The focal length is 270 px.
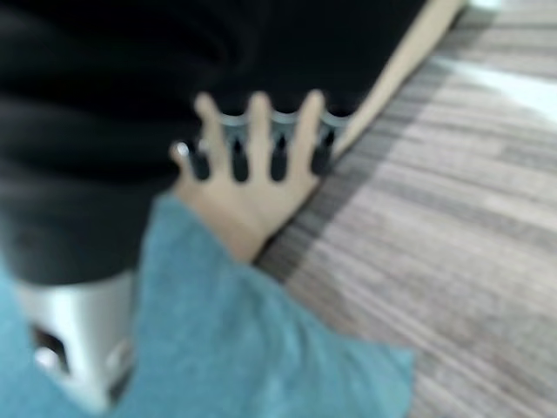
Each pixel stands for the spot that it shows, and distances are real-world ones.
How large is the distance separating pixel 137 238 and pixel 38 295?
2.5cm

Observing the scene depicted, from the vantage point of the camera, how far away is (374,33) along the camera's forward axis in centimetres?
6.7

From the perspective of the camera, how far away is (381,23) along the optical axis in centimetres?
6.6

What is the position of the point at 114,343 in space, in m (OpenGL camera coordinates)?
(-0.042, -0.034, -0.077)

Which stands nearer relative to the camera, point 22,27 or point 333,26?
point 22,27

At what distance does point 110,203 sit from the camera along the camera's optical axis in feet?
0.194

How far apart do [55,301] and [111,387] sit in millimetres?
35

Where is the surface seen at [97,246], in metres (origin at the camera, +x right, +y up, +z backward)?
(-0.038, -0.006, -0.063)

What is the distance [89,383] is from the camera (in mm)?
77

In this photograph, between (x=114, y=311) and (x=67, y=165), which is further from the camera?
(x=114, y=311)

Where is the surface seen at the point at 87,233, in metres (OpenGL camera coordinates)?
(-0.039, -0.002, -0.061)

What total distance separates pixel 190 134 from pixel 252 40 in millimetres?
25

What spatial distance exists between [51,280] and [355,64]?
93 mm

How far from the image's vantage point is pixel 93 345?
0.073m

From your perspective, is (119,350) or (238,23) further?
(119,350)

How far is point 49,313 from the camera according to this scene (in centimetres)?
6.6

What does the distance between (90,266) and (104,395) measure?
0.147 feet

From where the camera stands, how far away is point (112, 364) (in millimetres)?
79

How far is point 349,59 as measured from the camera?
0.073 meters

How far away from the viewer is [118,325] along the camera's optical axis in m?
0.076
